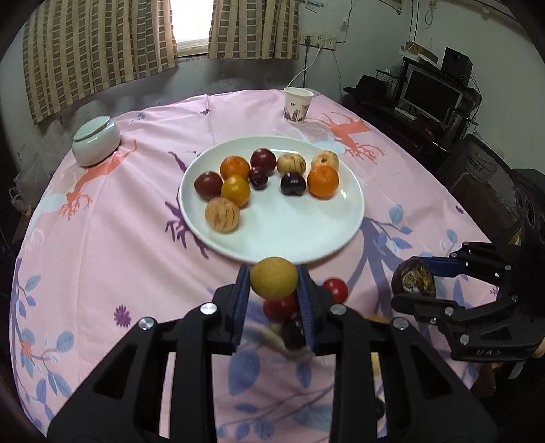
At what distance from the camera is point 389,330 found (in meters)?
0.064

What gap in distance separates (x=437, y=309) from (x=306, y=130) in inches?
17.44

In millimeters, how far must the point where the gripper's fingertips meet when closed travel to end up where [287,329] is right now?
76

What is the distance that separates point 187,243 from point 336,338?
0.680 feet

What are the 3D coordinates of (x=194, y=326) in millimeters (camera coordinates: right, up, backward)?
(-30, -42, -68)

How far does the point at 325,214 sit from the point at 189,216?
177mm

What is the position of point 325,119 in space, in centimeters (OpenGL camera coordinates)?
(13.7, 25.2, -49.3)

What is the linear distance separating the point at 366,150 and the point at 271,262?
15.28 inches

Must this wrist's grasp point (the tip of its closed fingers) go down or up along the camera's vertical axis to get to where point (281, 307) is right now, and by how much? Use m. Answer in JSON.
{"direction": "down", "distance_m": 0.048}

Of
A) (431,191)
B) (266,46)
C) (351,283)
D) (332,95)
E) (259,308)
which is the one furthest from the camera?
(332,95)

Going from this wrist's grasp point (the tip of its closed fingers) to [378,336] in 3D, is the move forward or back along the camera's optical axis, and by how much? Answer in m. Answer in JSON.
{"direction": "back", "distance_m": 0.067}

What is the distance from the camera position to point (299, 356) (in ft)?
0.539

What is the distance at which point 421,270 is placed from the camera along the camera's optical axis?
0.131 meters

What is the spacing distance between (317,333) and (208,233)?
0.182m

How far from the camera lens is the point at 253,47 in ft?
2.388

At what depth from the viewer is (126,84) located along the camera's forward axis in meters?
0.709

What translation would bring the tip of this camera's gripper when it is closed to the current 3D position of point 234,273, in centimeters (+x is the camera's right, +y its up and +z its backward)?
(-4.1, -2.7, -8.7)

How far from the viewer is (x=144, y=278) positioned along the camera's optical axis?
20.3 centimetres

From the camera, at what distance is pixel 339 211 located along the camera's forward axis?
285 millimetres

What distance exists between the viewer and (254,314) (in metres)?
0.192

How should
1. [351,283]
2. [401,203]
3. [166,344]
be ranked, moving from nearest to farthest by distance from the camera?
[166,344], [351,283], [401,203]

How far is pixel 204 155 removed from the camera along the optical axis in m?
0.308

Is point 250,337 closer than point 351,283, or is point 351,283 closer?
point 250,337

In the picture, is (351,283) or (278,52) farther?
(278,52)

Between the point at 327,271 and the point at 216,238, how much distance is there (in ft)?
0.435

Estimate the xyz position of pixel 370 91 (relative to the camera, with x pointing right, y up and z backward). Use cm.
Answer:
(59.1, 75.6, -99.8)

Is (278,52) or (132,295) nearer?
(132,295)
